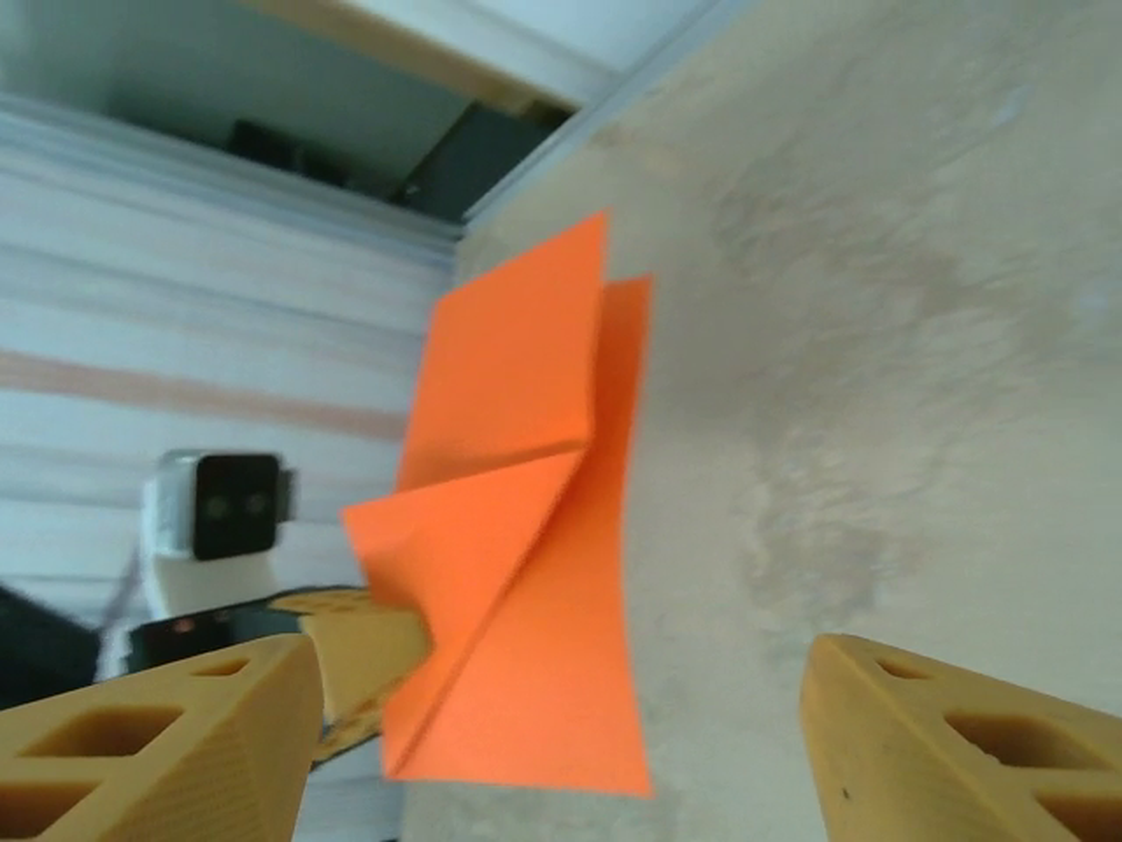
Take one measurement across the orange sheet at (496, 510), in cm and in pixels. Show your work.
True size ≈ 18.7 cm
Endpoints: (496, 269), (498, 783)
Apparent size = √((498 − 496)² + (783 − 269)²) = 514 px
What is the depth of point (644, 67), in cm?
53.8
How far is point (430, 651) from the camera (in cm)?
23.1
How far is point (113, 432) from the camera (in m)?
0.68
